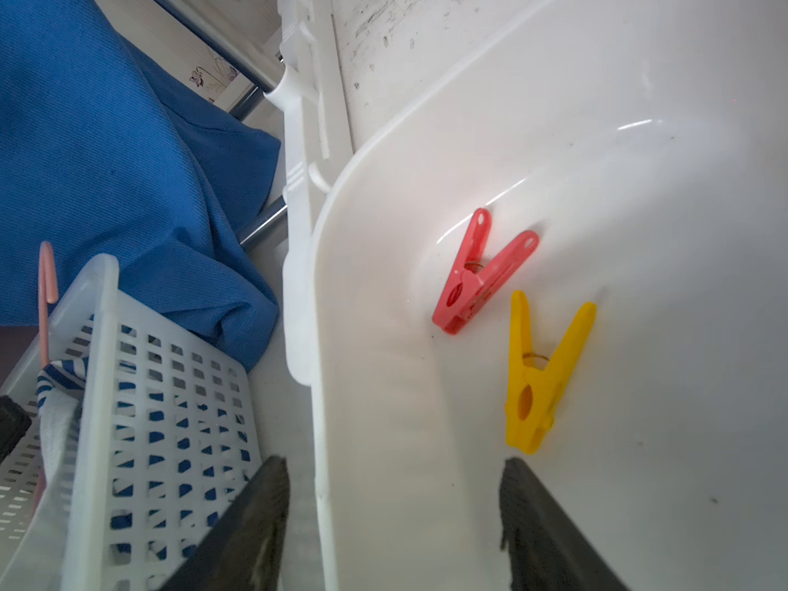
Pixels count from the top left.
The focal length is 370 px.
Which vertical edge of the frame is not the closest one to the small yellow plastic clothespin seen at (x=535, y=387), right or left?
left

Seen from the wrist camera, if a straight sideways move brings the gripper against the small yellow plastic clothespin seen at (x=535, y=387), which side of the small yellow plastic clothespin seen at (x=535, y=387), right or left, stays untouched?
right

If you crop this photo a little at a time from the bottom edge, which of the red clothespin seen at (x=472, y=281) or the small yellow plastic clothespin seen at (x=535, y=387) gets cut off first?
the small yellow plastic clothespin

